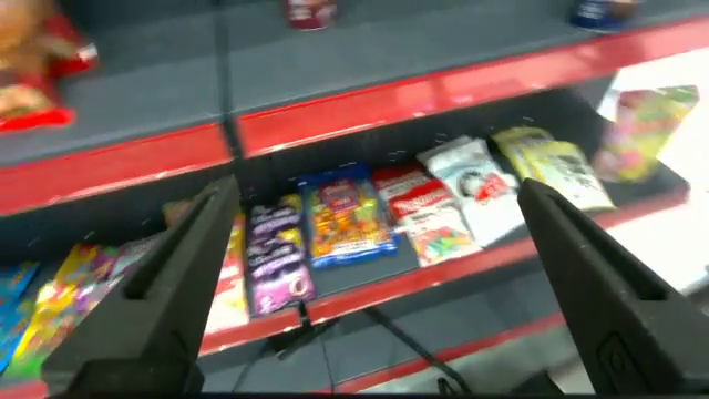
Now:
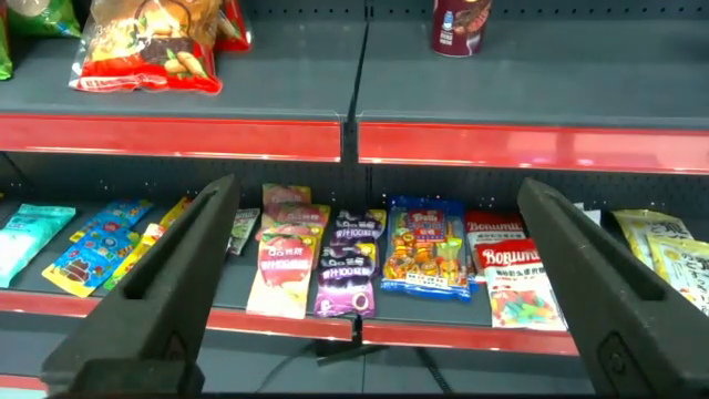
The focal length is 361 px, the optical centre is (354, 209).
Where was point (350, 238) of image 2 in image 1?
[270, 231]
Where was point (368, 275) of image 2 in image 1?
[298, 260]
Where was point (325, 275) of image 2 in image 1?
[256, 274]
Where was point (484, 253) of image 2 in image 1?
[397, 205]
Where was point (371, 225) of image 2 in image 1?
[287, 212]
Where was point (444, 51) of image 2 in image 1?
[303, 26]
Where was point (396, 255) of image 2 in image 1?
[319, 232]
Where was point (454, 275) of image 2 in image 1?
[377, 233]
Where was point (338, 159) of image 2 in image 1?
[233, 157]
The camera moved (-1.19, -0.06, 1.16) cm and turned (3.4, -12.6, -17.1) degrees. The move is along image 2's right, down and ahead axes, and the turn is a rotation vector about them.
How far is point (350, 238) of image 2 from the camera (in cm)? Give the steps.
Match in image 1: (270, 231)
Lens distortion: small
Corrected for the turn = (270, 231) rotated by (-3.4, 12.6, 17.1) degrees = (344, 238)
Shift in x = 344 − 350 = -6 px, too small to triangulate
Estimated depth ≈ 73.4 cm
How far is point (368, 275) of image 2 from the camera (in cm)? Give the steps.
Match in image 1: (298, 260)
Lens distortion: small
Corrected for the turn = (298, 260) rotated by (-3.4, 12.6, 17.1) degrees = (361, 274)
Shift in x = 361 − 368 = -7 px, too small to triangulate
Estimated depth ≈ 67.5 cm
